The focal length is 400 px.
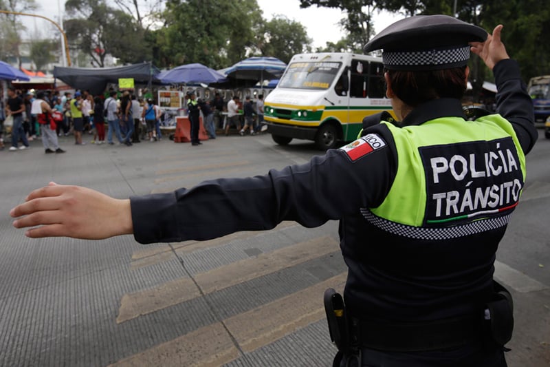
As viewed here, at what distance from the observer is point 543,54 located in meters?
29.0

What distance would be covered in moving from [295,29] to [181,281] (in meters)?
52.2

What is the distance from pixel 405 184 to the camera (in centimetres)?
109

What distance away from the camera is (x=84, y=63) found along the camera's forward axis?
75.1 m

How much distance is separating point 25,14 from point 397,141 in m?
23.5

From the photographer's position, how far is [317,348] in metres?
2.81

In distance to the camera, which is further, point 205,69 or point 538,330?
point 205,69

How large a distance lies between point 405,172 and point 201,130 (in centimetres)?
1456

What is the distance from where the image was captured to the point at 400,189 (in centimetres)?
109

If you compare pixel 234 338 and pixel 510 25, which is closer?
pixel 234 338

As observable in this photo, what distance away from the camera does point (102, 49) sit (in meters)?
42.2

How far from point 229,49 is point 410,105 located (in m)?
42.4

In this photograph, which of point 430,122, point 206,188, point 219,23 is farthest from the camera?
point 219,23

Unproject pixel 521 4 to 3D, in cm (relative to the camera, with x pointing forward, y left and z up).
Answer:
(2373, -1451, 1053)

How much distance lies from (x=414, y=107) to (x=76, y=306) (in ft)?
10.3

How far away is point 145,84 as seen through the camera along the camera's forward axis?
21.2 m

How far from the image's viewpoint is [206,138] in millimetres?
15203

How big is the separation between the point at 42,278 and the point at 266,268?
2129 mm

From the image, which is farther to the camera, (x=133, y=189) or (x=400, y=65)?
(x=133, y=189)

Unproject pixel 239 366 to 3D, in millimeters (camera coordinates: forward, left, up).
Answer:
(2621, 230, -1189)

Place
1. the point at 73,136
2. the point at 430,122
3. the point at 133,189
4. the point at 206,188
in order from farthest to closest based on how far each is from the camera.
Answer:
1. the point at 73,136
2. the point at 133,189
3. the point at 430,122
4. the point at 206,188

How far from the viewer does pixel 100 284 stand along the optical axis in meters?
3.71

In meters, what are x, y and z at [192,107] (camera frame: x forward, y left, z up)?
(13.24, 2.72, 2.48)
